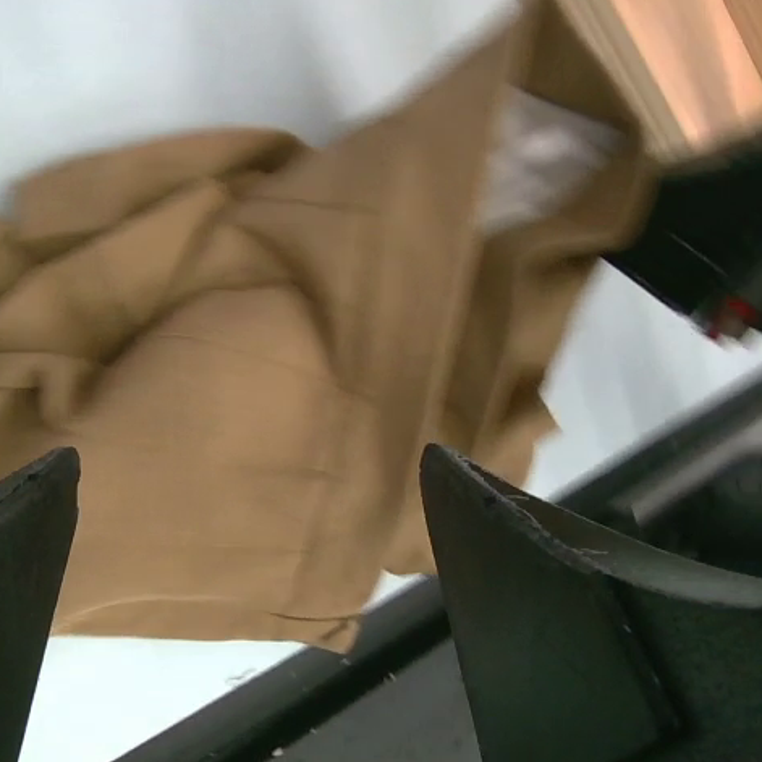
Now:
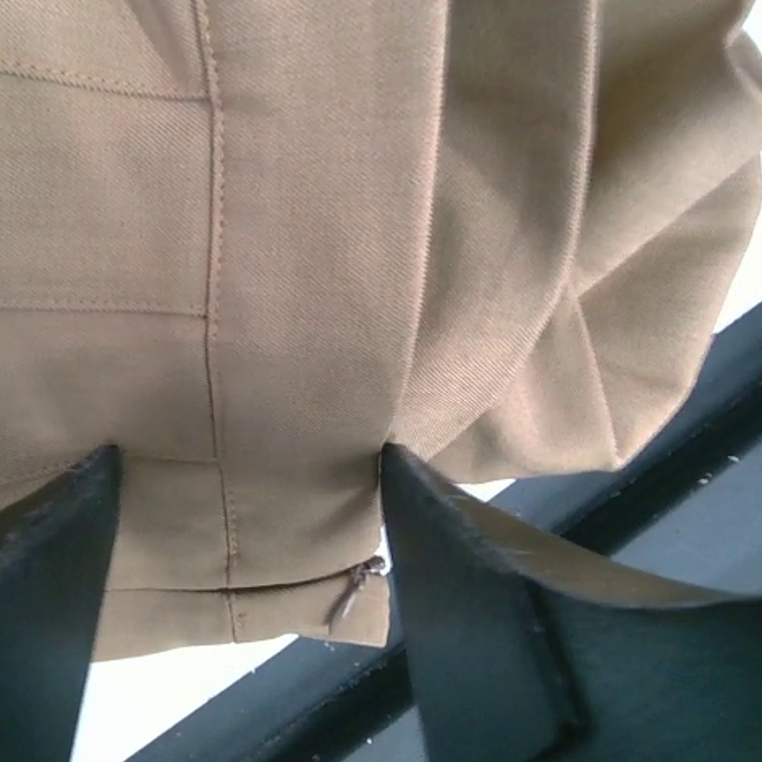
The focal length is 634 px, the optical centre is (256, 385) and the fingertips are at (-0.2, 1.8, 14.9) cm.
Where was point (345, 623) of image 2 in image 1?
[333, 640]
